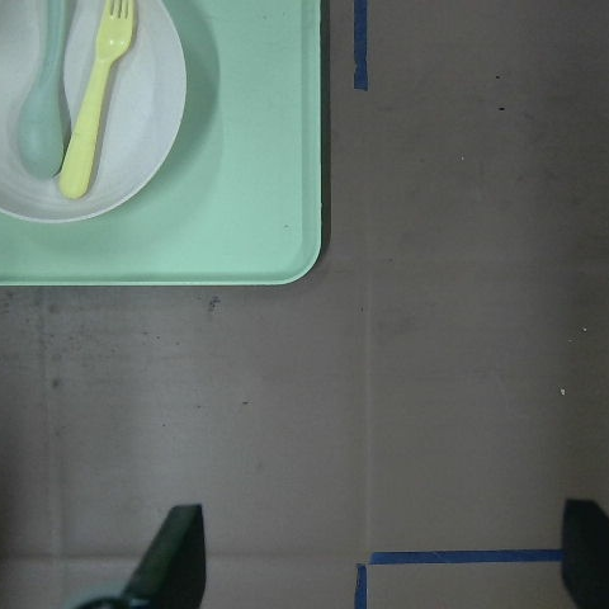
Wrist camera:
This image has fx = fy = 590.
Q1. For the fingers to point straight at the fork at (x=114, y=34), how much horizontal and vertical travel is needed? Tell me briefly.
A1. Correction is 0.175 metres left and 0.224 metres up.

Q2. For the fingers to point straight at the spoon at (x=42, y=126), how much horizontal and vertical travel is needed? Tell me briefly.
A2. Correction is 0.231 metres left and 0.159 metres up.

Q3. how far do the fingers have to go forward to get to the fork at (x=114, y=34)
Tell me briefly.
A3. Something like 0.297 metres.

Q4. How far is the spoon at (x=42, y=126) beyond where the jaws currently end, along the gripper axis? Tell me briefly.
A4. Roughly 0.296 metres.

